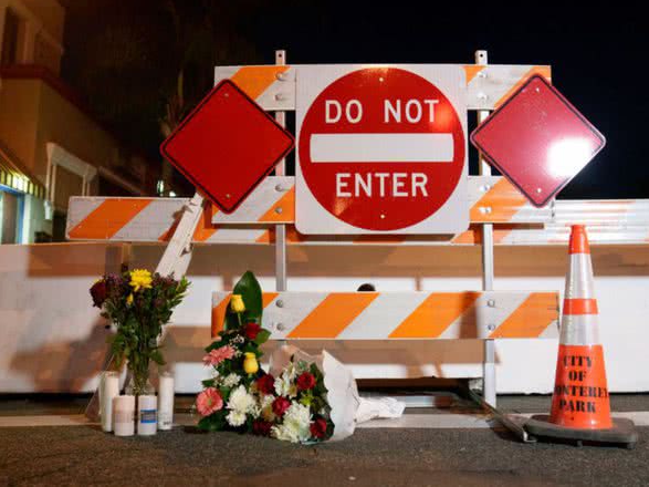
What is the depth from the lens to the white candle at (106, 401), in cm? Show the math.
Opposite edges: (111, 371), (103, 431)
Physical size across the view ≈ 35.2 cm
Size in the image = √((111 - 103)² + (431 - 371)²) = 61 px
Focal length ≈ 650 px
Depth = focal length × physical size / size in the image = 650 × 35.2 / 61 = 375.1 cm
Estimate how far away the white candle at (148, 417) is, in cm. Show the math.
Opposite edges: (147, 394), (147, 436)
Physical size across the view ≈ 23.3 cm
Size in the image = 436 - 394 = 42 px
Depth = focal length × physical size / size in the image = 650 × 23.3 / 42 = 360.6 cm
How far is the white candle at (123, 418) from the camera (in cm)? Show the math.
Opposite edges: (123, 394), (123, 436)
Physical size across the view ≈ 23.5 cm
Size in the image = 436 - 394 = 42 px
Depth = focal length × physical size / size in the image = 650 × 23.5 / 42 = 363.7 cm
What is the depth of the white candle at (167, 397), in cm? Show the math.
Opposite edges: (167, 372), (166, 430)
Physical size across the view ≈ 34.0 cm
Size in the image = √((167 - 166)² + (430 - 372)²) = 58 px
Depth = focal length × physical size / size in the image = 650 × 34.0 / 58 = 381.0 cm
